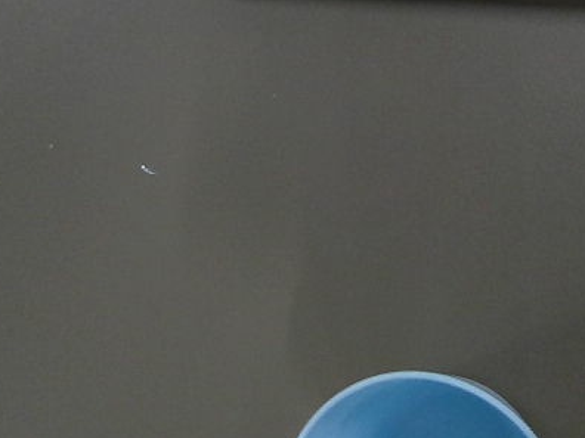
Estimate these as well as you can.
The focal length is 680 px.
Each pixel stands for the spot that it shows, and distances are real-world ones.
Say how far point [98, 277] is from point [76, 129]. Approximately 7.2 centimeters
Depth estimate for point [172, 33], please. Approximately 32.2 centimeters
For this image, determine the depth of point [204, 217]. Approximately 30.5 centimeters
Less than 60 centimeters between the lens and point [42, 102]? Yes
